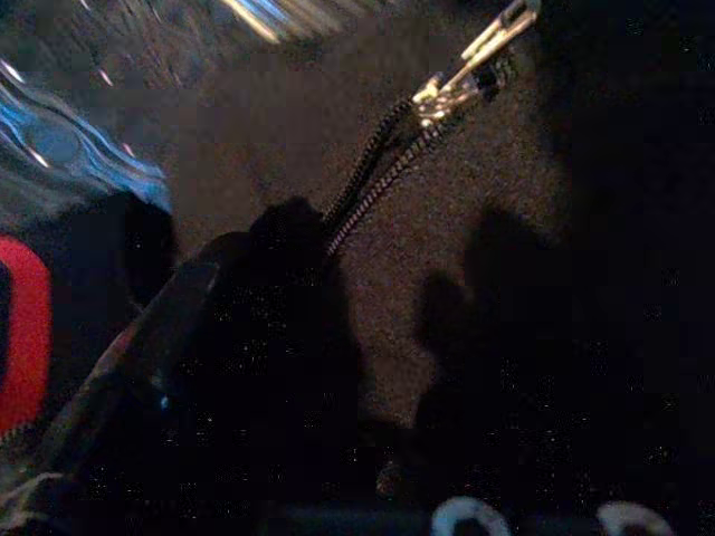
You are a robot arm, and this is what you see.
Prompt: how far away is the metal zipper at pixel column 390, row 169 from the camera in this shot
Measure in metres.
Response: 0.094 metres

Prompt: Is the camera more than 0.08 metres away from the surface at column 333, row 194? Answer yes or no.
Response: Yes

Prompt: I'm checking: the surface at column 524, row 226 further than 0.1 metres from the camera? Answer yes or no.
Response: No

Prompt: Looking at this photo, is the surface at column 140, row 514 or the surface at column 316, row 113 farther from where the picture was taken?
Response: The surface at column 316, row 113

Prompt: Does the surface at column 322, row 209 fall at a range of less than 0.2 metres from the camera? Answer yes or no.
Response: Yes

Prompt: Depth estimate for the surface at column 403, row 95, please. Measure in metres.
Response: 0.092 metres

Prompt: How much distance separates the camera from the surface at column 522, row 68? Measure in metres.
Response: 0.083 metres

